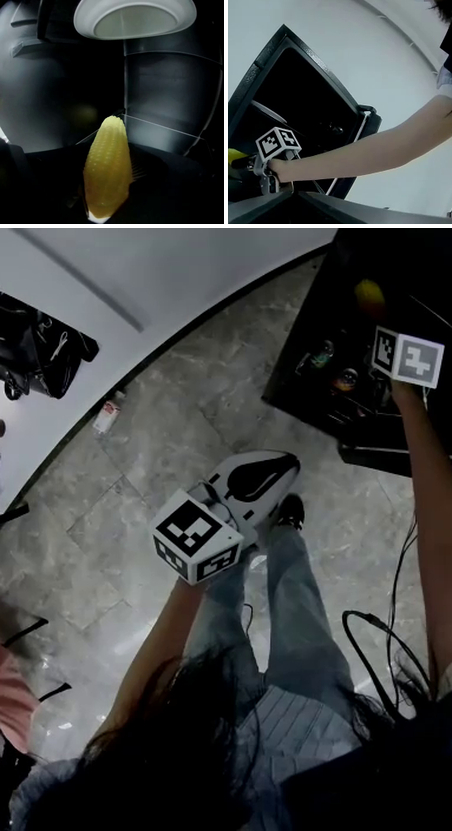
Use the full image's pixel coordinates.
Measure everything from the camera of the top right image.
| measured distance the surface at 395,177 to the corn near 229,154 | 61in. |
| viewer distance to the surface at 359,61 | 45in. |
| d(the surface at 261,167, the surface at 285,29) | 12in. |
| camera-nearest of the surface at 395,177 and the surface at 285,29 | The surface at 285,29. |
